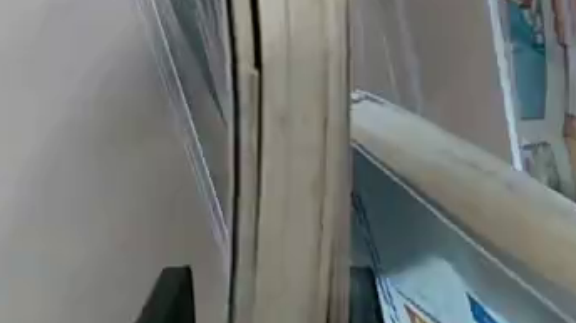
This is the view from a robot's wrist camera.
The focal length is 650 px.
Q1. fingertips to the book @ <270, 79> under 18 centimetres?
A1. yes

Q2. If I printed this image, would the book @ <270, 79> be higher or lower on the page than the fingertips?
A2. higher

